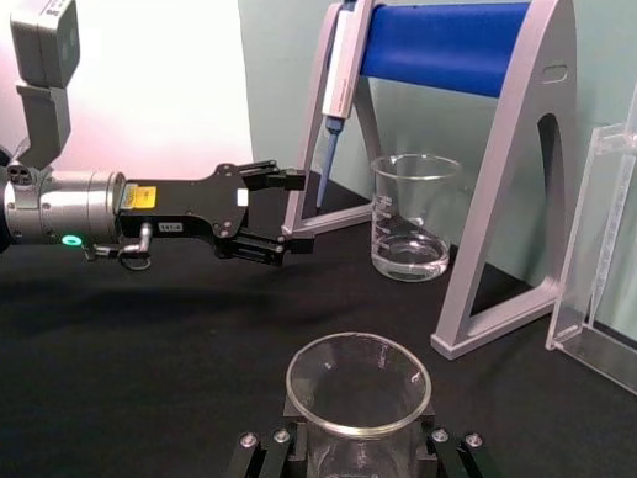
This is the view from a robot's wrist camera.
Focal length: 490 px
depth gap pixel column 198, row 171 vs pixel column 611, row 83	726 mm
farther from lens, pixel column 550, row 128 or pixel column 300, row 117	pixel column 300, row 117
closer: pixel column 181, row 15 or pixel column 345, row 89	pixel column 345, row 89
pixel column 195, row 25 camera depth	977 mm
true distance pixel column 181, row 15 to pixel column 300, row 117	330 mm
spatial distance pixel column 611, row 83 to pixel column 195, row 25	822 mm
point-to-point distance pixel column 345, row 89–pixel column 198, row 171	683 mm
